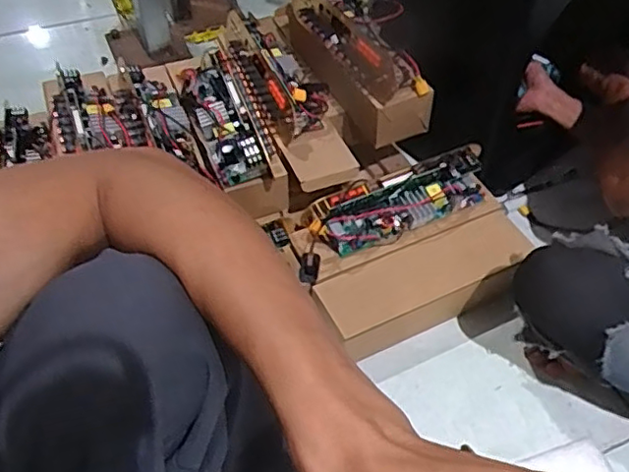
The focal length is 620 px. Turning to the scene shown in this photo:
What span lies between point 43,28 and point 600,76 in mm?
1030

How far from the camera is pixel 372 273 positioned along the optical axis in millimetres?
820

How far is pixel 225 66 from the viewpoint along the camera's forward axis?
890 mm

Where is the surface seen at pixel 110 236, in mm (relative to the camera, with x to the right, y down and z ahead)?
(-103, 0, 311)

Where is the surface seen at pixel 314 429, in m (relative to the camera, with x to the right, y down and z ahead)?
(0.000, 0.068, 0.219)

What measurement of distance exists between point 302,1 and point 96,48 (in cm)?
48.9

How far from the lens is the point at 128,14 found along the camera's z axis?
1267 millimetres

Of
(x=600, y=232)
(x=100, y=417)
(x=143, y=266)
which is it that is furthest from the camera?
(x=600, y=232)

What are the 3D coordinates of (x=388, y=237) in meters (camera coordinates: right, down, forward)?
(0.102, 0.002, 0.847)

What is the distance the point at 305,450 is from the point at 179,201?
152mm

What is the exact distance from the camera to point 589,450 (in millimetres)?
421

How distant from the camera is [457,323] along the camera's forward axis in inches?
33.87

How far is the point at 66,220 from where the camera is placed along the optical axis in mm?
311

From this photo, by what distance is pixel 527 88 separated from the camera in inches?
40.78

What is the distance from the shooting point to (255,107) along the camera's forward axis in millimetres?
871

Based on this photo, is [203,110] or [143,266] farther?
[203,110]

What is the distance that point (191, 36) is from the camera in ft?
4.11

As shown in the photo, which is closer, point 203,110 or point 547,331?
point 547,331

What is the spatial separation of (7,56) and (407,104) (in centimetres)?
81.1

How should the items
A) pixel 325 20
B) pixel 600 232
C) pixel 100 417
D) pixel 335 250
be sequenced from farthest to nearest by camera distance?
pixel 325 20, pixel 335 250, pixel 600 232, pixel 100 417

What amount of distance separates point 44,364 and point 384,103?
66.5 centimetres

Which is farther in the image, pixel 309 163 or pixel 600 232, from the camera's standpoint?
pixel 309 163

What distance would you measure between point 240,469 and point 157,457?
0.476 feet
